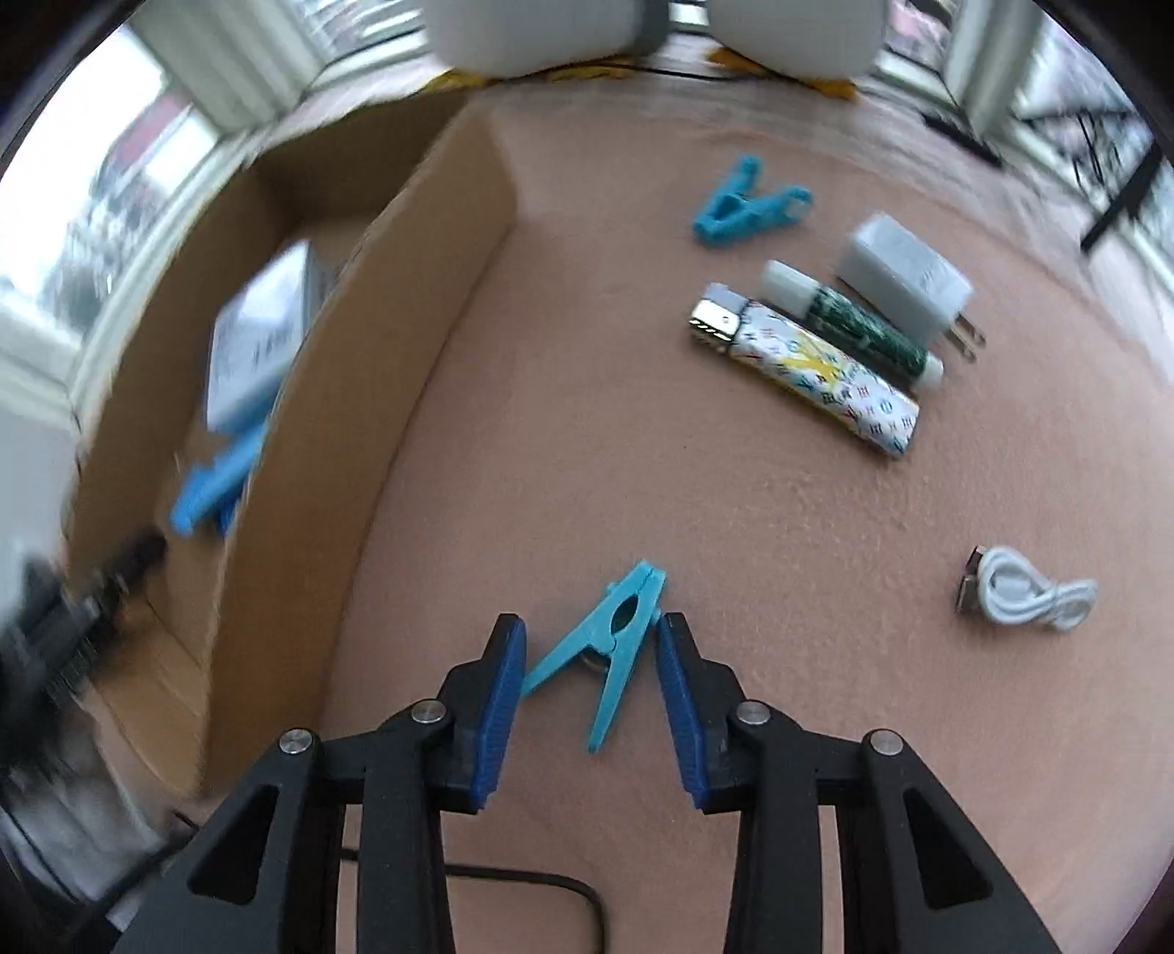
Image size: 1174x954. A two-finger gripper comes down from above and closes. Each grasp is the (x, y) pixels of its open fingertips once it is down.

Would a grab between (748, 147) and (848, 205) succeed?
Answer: No

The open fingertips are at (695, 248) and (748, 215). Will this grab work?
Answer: No

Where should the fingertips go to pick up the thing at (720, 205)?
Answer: [[696, 186], [792, 244]]

